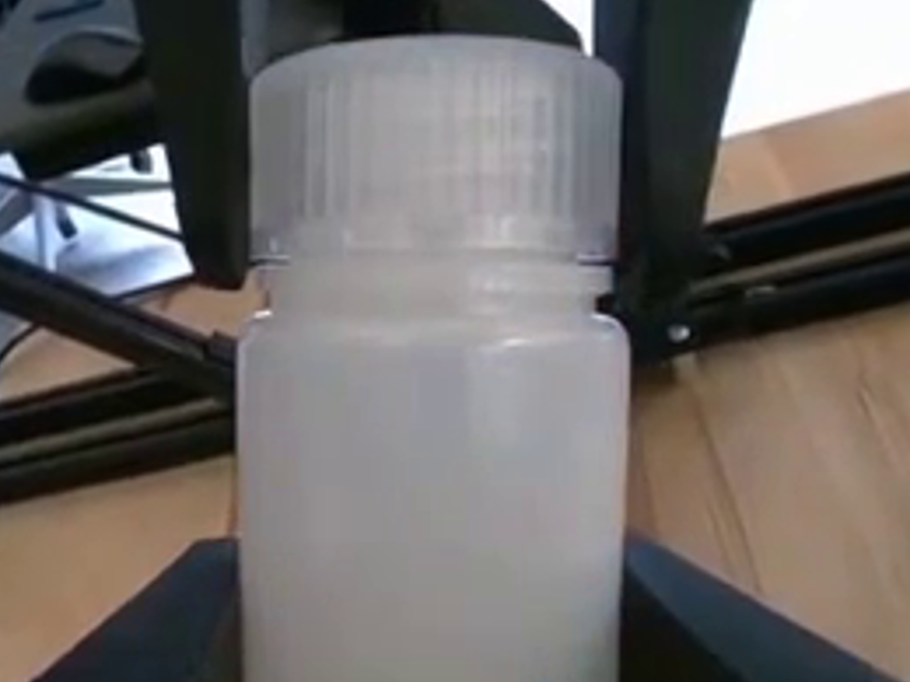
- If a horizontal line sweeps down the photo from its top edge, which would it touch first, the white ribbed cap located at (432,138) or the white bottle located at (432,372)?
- The white ribbed cap.
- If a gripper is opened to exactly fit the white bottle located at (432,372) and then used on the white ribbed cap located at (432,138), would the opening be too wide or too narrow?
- Too wide.
